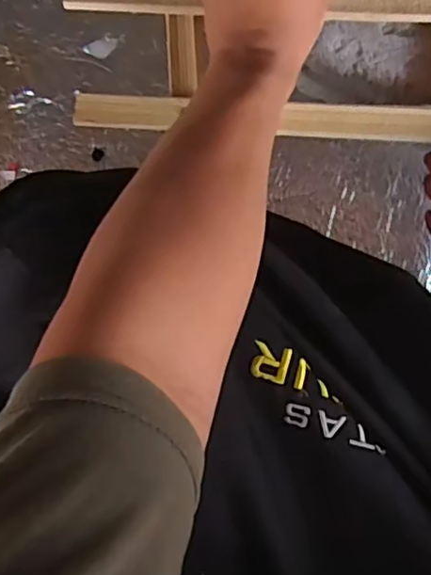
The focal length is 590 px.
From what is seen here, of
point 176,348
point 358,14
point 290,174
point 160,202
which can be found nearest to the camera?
point 176,348

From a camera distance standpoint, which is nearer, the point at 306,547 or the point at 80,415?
the point at 80,415

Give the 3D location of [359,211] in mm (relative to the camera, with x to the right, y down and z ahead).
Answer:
(123, -66, 516)

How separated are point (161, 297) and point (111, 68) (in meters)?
0.37

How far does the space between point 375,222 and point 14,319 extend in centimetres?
32.3

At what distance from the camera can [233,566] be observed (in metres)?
0.34

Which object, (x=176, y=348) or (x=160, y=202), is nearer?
(x=176, y=348)

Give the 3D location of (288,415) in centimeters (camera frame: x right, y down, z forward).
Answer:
(4.2, 7.4, 34.2)

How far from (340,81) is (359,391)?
0.754 ft

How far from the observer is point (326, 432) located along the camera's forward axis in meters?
0.34

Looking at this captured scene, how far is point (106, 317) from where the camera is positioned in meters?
0.22

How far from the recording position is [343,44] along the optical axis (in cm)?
42.7

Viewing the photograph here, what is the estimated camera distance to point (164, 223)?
0.26m

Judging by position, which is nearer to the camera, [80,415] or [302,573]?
[80,415]

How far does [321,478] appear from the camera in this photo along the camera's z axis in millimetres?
344

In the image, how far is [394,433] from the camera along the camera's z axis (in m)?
0.35

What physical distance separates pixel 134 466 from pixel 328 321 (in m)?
0.21

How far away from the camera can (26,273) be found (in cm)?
31.7

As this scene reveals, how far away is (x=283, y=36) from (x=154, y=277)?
0.688 ft

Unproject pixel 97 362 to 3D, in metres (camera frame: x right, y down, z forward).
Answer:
(-0.043, 0.027, 0.210)

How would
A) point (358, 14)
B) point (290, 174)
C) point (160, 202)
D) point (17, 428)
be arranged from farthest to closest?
point (290, 174) > point (358, 14) > point (160, 202) > point (17, 428)

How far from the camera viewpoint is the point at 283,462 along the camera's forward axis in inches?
13.47

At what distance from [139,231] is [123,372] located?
72 mm
